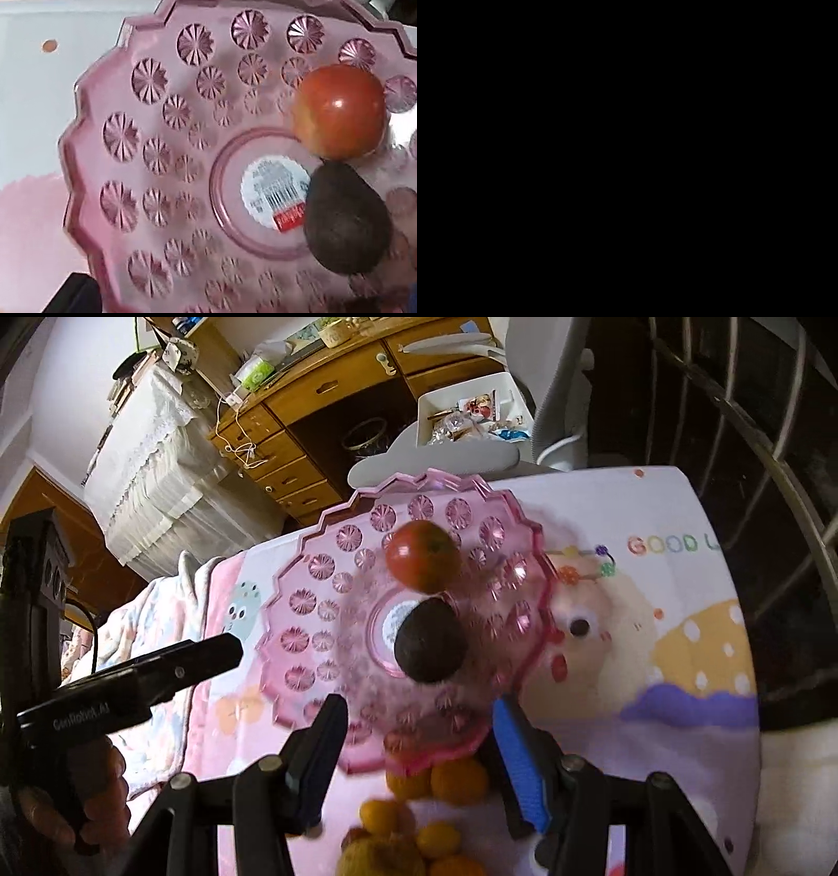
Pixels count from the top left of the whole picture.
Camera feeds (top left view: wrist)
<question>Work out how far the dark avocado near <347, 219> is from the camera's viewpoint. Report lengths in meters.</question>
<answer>0.256 m</answer>
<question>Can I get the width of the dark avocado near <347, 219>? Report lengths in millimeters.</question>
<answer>68 mm</answer>
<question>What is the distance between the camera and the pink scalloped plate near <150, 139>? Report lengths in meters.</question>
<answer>0.270 m</answer>
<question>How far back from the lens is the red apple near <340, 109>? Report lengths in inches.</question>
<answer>10.2 in</answer>
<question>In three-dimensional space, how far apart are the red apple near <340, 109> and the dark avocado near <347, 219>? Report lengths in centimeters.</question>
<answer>6.7 cm</answer>
